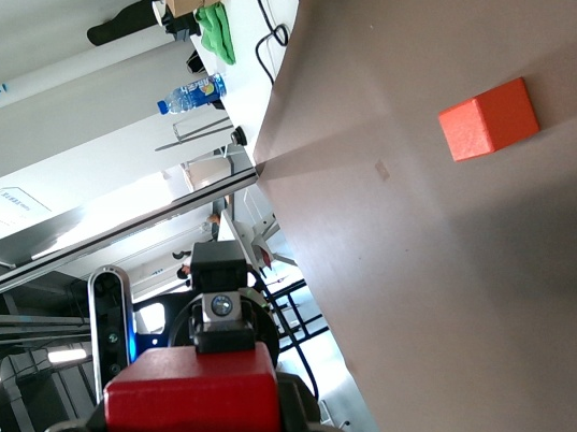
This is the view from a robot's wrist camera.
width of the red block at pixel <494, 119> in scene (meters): 0.046
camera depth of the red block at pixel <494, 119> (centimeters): 33.8
